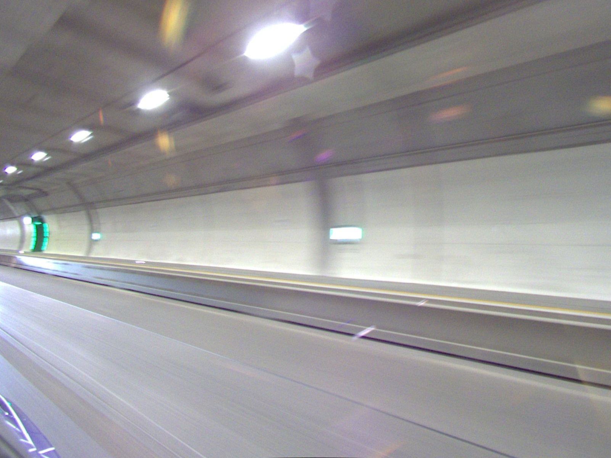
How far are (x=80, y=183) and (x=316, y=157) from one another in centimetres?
1802

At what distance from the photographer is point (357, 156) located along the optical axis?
10.6m

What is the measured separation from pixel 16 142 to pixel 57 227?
16.9m

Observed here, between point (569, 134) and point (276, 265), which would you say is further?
point (276, 265)

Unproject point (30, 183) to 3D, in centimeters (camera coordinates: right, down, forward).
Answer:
(-1659, -266, 2358)

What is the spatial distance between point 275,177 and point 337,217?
2711mm

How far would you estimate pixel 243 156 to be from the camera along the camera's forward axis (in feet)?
44.2

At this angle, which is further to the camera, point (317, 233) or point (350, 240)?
point (317, 233)

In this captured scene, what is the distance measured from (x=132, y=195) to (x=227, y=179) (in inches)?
321

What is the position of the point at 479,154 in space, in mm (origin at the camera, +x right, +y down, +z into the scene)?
(3956, -1650, 8533)

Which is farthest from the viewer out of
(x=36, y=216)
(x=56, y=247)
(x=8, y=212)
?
(x=8, y=212)

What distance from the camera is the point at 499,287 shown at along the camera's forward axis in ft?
27.2

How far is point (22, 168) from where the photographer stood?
19.8m

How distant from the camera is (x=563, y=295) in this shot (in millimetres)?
7443

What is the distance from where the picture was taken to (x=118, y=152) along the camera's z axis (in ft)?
49.5

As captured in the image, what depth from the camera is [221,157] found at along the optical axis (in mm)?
14142

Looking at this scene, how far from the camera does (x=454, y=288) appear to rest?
8.95 metres

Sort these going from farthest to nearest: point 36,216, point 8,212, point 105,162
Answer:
point 8,212 > point 36,216 > point 105,162

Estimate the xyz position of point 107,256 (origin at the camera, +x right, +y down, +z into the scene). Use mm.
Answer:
(-11695, 1588, 23017)

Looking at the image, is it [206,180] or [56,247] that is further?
[56,247]

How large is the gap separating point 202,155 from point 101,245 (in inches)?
528

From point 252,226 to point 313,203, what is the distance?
10.4 ft

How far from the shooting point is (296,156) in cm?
1197
